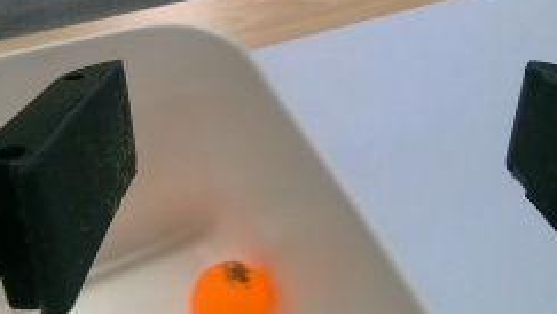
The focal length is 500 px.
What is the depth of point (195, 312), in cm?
24.3
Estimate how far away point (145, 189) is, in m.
0.255
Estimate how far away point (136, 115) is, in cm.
21.6
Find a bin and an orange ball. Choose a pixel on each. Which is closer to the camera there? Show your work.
Bin: pixel (287, 143), depth ≈ 17.6 cm
Orange ball: pixel (234, 305), depth ≈ 23.9 cm
Comparison: 17.6 < 23.9
Closer to the camera: bin
